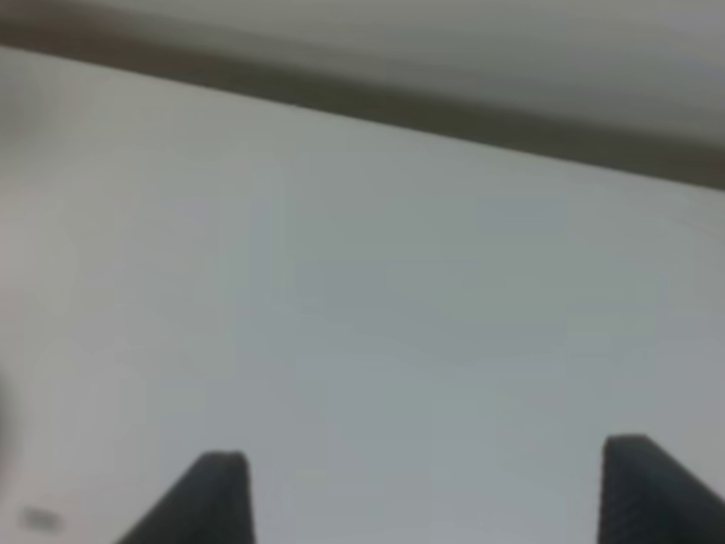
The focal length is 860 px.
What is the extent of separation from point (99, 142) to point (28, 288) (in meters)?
0.073

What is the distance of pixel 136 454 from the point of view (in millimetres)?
347

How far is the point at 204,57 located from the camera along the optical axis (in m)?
0.464

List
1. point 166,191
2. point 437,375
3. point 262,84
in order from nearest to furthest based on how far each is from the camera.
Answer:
point 437,375
point 166,191
point 262,84

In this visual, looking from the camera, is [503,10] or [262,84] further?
[262,84]

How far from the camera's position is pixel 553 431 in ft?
0.981

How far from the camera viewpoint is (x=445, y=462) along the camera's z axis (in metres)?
0.308

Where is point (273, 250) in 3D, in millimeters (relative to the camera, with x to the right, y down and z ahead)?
(-36, -9, 353)

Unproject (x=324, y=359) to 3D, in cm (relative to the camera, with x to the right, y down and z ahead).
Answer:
(-1.5, 3.4, 33.3)

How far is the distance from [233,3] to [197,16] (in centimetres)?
3.7

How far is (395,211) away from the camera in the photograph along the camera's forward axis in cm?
34.1

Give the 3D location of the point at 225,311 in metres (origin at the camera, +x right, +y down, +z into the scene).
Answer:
(-0.056, 0.016, 0.353)

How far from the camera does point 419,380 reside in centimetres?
31.8

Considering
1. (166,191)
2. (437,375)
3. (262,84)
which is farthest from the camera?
(262,84)

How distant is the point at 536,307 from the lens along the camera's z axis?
31.2 centimetres

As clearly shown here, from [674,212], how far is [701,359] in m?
0.053

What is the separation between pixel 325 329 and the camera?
33.6 centimetres

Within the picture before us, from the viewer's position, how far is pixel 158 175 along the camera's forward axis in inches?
15.10

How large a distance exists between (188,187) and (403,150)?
0.097 meters

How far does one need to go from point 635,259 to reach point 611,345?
32mm

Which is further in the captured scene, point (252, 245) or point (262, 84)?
point (262, 84)

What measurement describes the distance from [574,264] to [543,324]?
2.5cm
